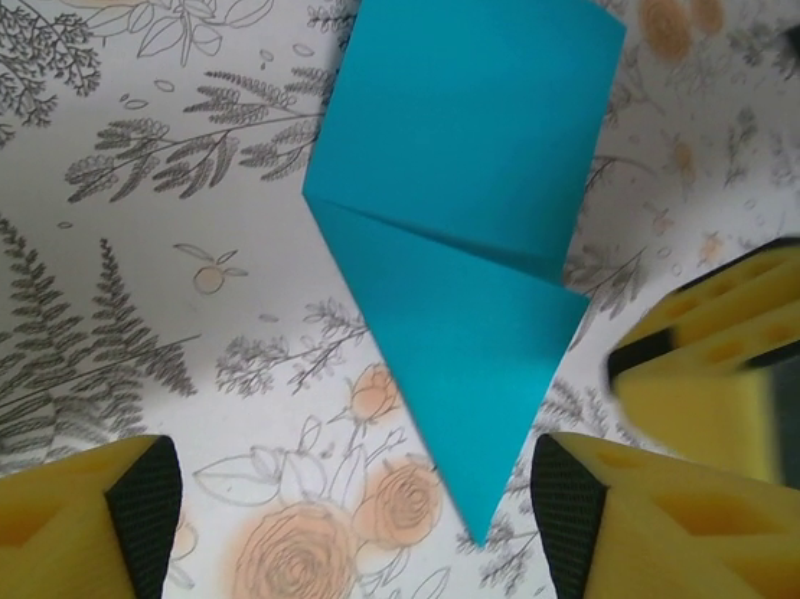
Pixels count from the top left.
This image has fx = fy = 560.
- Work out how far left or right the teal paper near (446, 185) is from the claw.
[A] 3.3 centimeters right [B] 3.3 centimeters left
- A
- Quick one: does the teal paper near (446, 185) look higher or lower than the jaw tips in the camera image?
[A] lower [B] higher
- B
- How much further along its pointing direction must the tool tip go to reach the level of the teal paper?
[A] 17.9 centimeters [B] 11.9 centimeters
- B
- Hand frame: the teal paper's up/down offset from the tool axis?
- 0.7 centimeters up.
